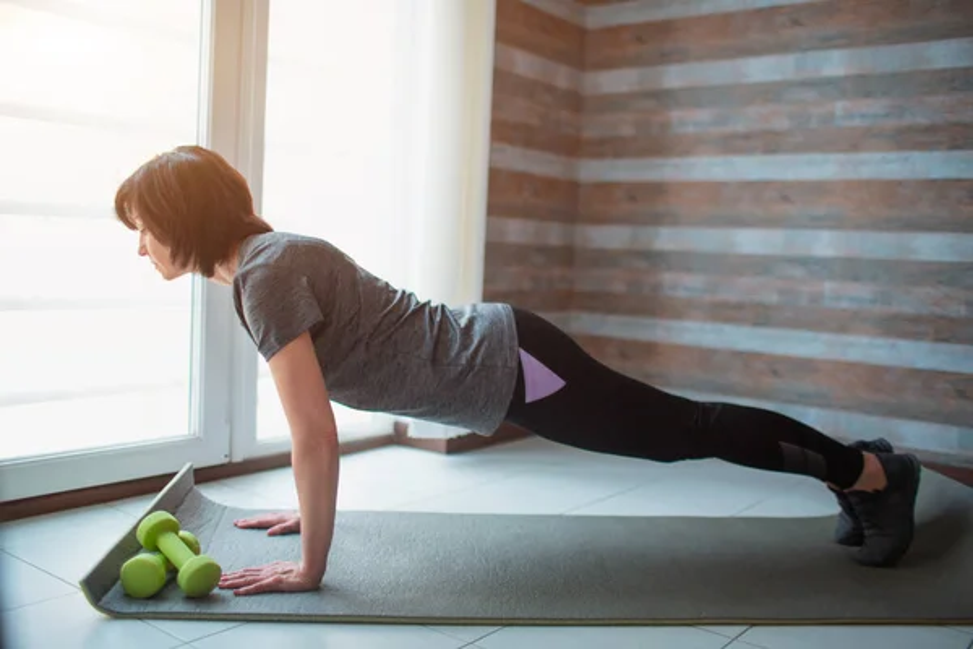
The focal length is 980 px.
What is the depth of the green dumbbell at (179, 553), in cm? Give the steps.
Opposite edges: (144, 517), (212, 590)
Physical span ≈ 20.3 cm
Apparent span = √((212 - 144)² + (590 - 517)²) = 100 px
Distance from the camera = focal length · physical span / apparent span = 980 · 20.3 / 100 = 198.9 cm
